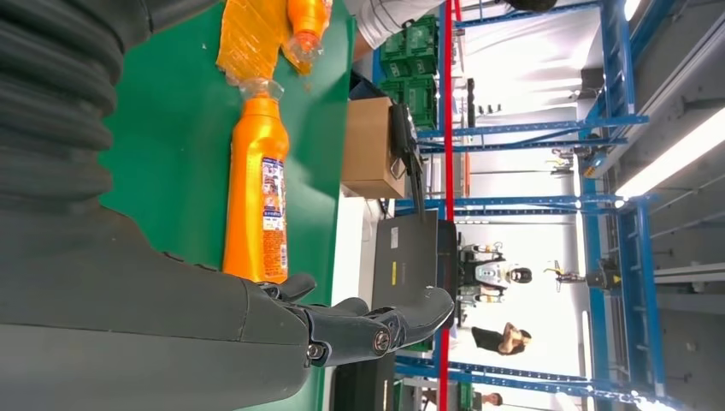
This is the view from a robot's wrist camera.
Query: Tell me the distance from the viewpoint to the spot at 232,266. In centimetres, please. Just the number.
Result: 46.5
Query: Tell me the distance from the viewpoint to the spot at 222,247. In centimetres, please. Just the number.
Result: 49.0
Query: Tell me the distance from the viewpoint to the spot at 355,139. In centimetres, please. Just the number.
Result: 89.1
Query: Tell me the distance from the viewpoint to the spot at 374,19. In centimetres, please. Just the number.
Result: 97.0
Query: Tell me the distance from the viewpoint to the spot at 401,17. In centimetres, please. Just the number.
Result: 96.1
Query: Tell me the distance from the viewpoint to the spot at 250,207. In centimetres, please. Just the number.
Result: 46.8
